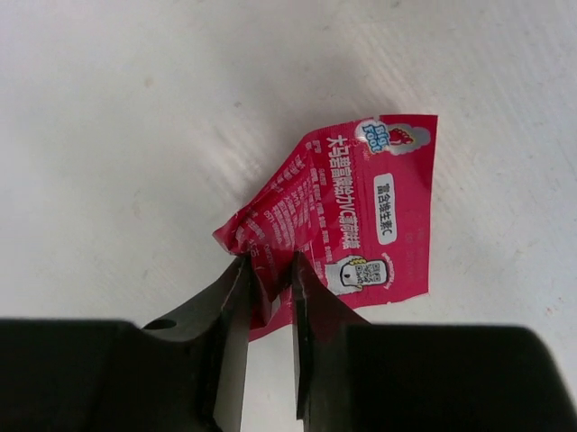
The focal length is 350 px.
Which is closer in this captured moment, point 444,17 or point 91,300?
point 444,17

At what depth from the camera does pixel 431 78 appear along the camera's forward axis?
134mm

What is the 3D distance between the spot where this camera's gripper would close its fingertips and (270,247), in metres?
0.022

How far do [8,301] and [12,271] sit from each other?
0.067ft

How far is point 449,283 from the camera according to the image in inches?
6.37

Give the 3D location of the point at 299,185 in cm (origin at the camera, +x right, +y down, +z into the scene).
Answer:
(0.4, -1.3, 12.8)

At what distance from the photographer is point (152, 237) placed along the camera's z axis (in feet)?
0.551

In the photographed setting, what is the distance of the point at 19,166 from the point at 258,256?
12.5cm

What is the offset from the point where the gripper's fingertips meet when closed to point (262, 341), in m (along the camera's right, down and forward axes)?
(-0.007, 0.046, 0.033)

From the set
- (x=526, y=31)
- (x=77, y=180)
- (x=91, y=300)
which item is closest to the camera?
(x=526, y=31)

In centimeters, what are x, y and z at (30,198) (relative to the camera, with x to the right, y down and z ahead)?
(-12.4, -1.1, 16.7)

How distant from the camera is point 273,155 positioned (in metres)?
0.149

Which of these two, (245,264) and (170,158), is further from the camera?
(170,158)

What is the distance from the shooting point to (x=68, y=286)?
0.183 meters

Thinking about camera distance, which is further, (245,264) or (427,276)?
(427,276)

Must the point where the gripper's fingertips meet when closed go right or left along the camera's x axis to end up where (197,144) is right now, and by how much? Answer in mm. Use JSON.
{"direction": "left", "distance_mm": 33}

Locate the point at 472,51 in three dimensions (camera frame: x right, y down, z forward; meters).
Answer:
(0.068, -0.063, 0.129)

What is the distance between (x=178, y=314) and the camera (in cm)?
8.3

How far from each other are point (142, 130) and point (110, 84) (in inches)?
0.88

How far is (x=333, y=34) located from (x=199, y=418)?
0.427 ft

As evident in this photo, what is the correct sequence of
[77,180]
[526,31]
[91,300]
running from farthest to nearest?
[91,300], [77,180], [526,31]

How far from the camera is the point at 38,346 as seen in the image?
0.033 metres

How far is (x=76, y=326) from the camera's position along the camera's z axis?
3.4cm

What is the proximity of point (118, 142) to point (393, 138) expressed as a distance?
0.116 metres

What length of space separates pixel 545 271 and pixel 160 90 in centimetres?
18.4

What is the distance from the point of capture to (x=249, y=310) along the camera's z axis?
0.117 m

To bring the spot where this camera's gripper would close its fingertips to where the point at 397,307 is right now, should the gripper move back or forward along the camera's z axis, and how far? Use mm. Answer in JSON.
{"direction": "forward", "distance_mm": 19}
